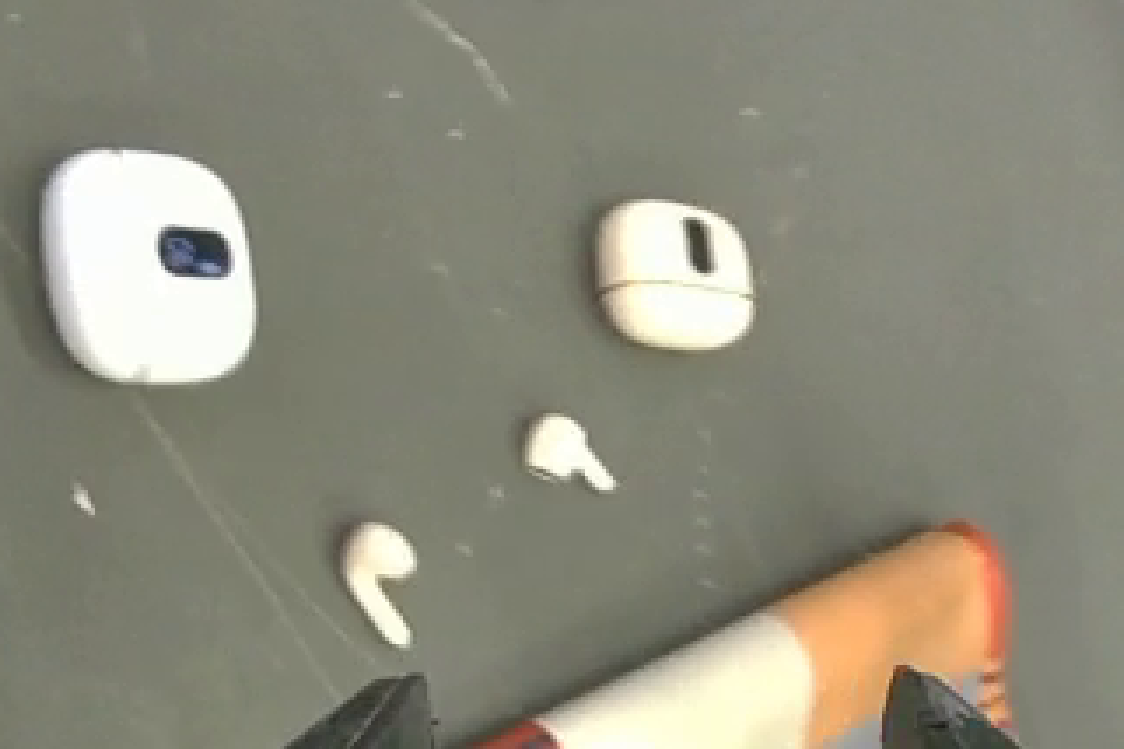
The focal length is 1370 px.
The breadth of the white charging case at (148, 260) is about 0.044 m.
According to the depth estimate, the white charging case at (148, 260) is 0.302 m from the camera.
